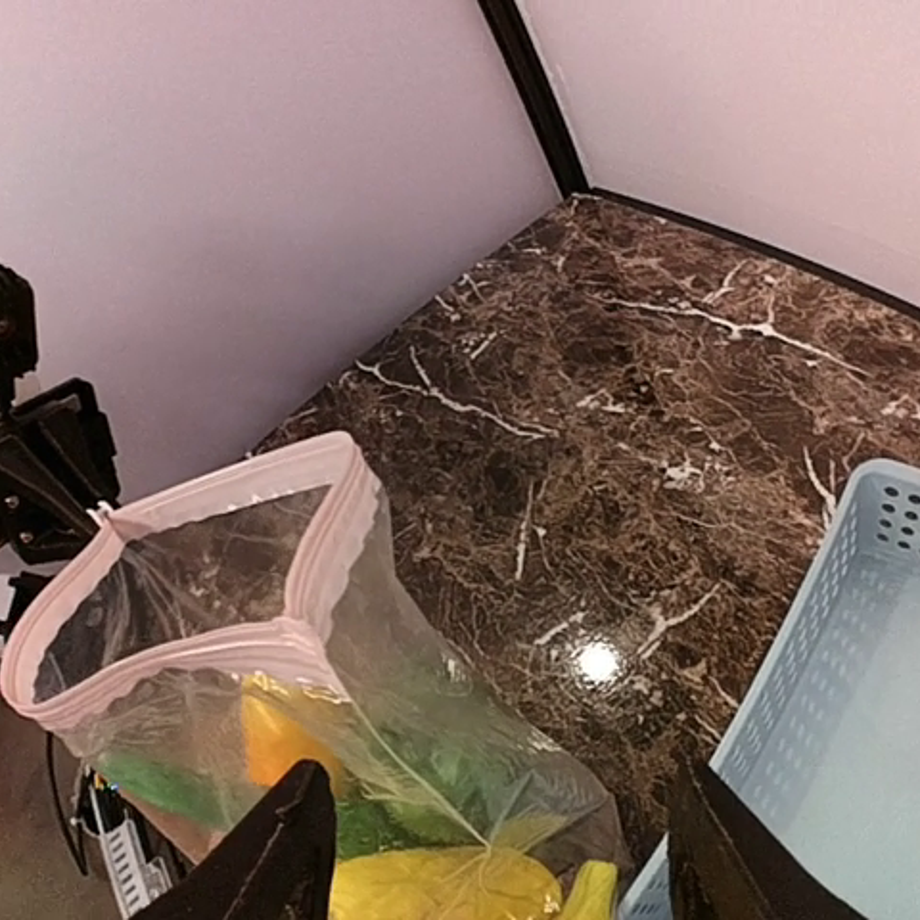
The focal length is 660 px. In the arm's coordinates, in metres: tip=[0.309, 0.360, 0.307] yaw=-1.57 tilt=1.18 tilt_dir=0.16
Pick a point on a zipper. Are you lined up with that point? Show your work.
Zipper: at (317, 556)
Where the gripper would land if lowered vertically: (693, 876)
Offset right in the image ≈ -0.039 m
Offset up in the image ≈ 0.050 m
Image right, in the arm's axes = (cos(yaw), sin(yaw)) = (cos(-1.57), sin(-1.57)) = (0.001, -1.000)
Image up, in the arm's axes = (-sin(yaw), cos(yaw)) = (1.000, 0.001)
Move = offset right × image right + offset up × image up = -0.039 × (0.001, -1.000) + 0.050 × (1.000, 0.001) = (0.050, 0.039) m
New position = tip + move = (0.309, 0.360) + (0.050, 0.039) = (0.359, 0.399) m
Length of the move = √(0.050² + 0.039²) = 0.063 m
Lined up (within 0.02 m)? 0.063 ≥ 0.02, so no
